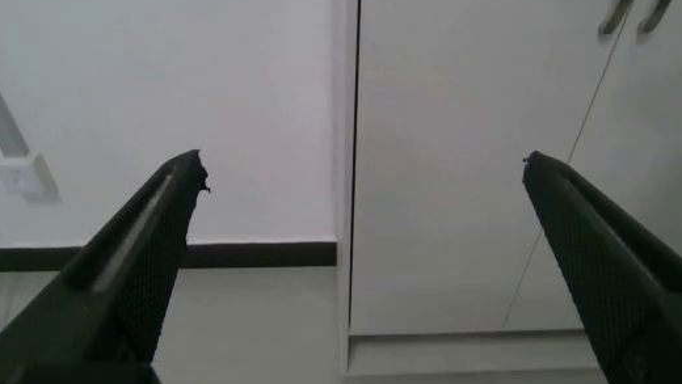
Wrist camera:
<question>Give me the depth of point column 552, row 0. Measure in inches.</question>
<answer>Roughly 13.2 inches.</answer>
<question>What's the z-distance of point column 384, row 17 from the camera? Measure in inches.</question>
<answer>The camera is 13.1 inches from point column 384, row 17.</answer>
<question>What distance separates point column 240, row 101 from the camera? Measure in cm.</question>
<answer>Point column 240, row 101 sits about 62.9 centimetres away.</answer>
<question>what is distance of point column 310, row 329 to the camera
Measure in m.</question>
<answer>0.740 metres or so.</answer>
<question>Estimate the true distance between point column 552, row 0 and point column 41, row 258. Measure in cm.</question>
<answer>I'd say 89.5 centimetres.</answer>
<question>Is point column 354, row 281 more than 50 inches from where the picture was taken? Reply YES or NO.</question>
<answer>NO.</answer>
